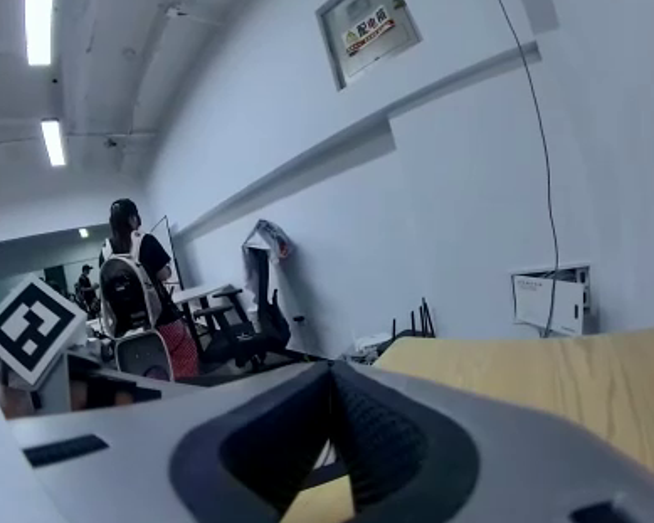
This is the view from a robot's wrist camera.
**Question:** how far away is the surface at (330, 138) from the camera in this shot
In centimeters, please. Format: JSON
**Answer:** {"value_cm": 119.1}

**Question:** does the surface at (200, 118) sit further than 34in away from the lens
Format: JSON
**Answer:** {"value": true}

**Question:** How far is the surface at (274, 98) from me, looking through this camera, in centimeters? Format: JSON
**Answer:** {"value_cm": 136.0}

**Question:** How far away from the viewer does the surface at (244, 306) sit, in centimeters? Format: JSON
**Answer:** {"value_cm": 192.8}

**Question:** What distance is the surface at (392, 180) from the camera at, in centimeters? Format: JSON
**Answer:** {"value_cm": 114.1}

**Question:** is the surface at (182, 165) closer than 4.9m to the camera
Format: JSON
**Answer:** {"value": true}

